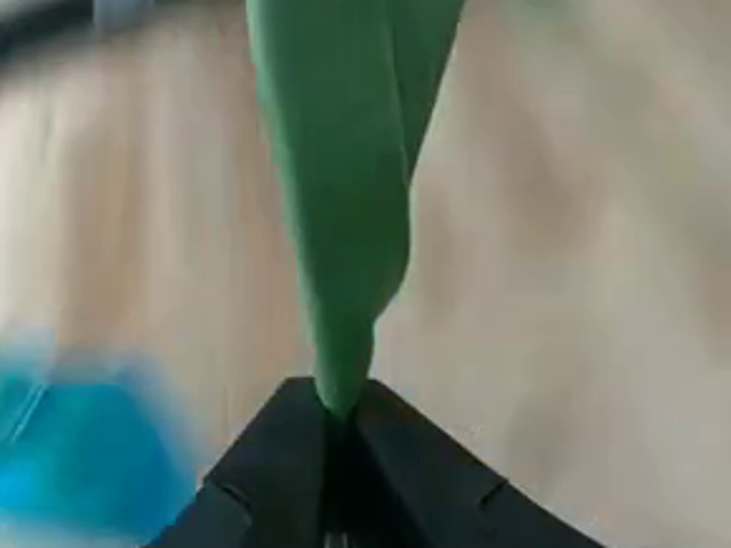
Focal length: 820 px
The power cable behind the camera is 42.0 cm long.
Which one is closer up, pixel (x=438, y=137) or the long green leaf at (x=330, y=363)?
the long green leaf at (x=330, y=363)

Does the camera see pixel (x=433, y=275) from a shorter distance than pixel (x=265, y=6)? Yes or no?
no

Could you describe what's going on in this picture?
A black two-fingered gripper is pinching the narrow end of something green and flat that looks like a piece of fabric or a leaf. Behind it is a blurry, light wood-toned surface. A bright blue object sits out of focus at the lower left.

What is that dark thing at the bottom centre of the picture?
It's a black two-fingered gripper, closed on something.

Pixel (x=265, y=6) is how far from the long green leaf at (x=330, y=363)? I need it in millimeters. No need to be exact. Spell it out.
forty-three millimetres

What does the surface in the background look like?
Light, wood-toned and blurry

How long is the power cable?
42.0 cm

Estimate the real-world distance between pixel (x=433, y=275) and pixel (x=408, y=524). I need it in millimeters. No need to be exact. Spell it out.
three hundred forty-three millimetres

